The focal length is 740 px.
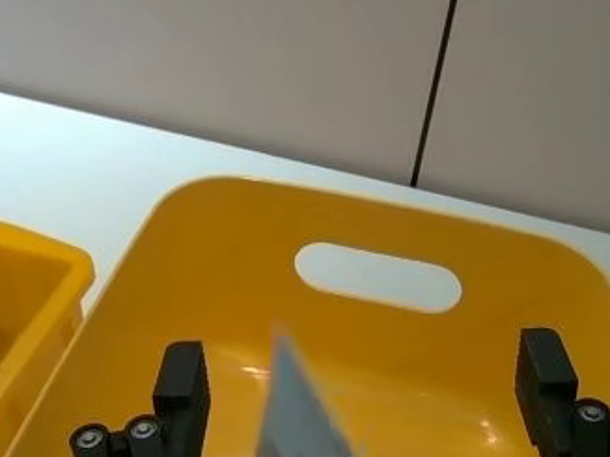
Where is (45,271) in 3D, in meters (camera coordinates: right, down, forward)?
(-0.126, 0.021, 0.362)

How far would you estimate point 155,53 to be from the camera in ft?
1.733

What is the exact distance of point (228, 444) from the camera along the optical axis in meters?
0.366

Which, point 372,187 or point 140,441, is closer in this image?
point 140,441

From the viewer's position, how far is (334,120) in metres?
0.527

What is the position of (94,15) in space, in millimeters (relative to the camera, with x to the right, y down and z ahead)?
(-147, -149, 521)

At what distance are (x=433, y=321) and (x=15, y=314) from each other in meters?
0.218

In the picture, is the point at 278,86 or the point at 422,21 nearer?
the point at 422,21

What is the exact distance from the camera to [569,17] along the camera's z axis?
0.429 metres

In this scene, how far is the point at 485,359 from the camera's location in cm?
37.5

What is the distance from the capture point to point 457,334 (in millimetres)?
371

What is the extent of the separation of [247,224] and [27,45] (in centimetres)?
30.2

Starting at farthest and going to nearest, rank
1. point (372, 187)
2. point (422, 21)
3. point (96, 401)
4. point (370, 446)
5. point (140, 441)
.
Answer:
point (372, 187) > point (422, 21) > point (370, 446) > point (96, 401) > point (140, 441)

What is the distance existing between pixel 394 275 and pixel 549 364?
29.4 cm

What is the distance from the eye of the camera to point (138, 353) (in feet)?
1.060

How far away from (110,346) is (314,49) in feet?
0.891

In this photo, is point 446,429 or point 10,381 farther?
point 446,429

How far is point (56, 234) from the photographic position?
0.468 metres

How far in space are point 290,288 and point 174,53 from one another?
0.763 ft

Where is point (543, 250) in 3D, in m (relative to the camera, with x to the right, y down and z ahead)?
(0.108, 0.010, 0.328)

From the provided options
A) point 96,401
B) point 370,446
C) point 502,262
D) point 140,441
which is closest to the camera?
point 140,441

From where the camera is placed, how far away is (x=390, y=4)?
0.455m

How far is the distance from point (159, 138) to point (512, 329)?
30.1 cm
